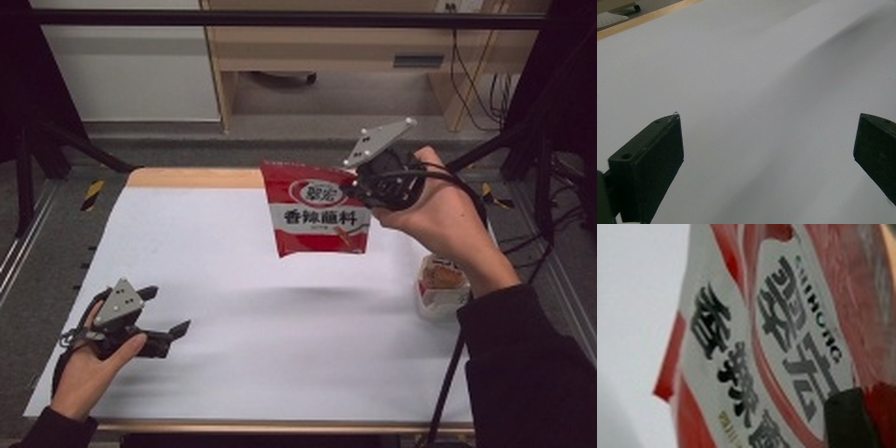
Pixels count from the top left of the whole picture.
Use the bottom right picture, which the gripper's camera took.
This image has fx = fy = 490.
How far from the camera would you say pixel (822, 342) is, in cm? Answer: 11.6 cm
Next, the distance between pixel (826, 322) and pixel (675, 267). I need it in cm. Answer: 35.0 cm
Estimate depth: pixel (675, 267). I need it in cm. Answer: 44.7 cm
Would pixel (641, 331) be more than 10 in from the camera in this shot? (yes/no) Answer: yes
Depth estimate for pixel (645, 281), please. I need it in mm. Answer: 433 mm
